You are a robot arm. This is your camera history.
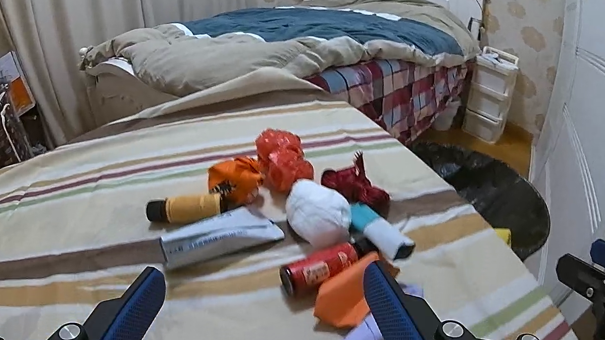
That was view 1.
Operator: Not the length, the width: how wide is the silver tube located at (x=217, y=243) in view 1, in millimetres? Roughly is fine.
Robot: 31 mm.
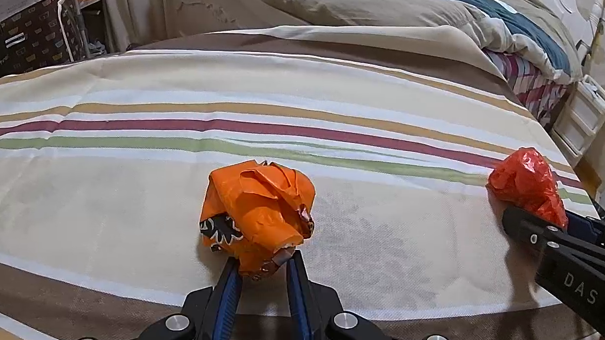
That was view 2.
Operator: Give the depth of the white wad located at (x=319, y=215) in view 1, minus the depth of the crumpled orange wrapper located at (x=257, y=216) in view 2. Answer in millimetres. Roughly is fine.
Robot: 124 mm.
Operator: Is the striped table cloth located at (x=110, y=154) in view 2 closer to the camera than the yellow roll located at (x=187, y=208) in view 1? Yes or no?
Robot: Yes.
